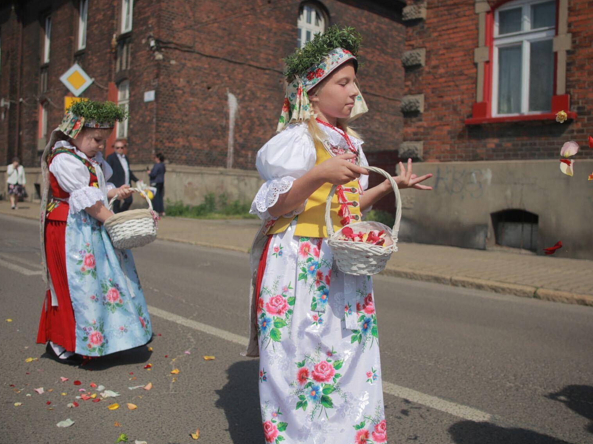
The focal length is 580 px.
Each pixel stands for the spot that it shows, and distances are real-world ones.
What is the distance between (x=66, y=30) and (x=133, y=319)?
23.0m

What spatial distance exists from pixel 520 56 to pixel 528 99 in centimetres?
85

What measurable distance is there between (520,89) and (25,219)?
14.2m

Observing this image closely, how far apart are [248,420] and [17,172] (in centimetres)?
2131

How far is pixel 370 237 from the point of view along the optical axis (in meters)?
2.20

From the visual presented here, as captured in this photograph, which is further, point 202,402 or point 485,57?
point 485,57

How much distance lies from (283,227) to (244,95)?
18.8 metres

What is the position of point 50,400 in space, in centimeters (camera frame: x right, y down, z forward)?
(-152, 110, 358)

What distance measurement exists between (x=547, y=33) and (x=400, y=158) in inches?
152

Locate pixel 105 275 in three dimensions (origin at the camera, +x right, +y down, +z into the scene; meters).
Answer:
(-1.39, 0.39, 4.23)

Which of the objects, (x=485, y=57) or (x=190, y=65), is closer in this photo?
(x=485, y=57)

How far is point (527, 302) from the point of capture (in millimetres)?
6971

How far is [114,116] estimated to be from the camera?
430 centimetres

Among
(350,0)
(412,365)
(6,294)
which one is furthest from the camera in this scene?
(350,0)

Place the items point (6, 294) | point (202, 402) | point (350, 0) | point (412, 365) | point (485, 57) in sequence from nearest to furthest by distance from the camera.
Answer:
point (202, 402)
point (412, 365)
point (6, 294)
point (485, 57)
point (350, 0)

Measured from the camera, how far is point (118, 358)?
14.6ft

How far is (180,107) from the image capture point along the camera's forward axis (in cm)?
1884

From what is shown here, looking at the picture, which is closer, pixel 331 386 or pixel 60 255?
pixel 331 386

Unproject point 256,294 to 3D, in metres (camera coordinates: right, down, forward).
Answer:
(-0.18, 0.33, 2.60)

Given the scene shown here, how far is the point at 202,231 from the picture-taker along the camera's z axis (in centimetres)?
1422

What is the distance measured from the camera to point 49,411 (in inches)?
134

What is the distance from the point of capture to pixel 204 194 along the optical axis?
64.2ft

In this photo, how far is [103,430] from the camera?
3.16 metres
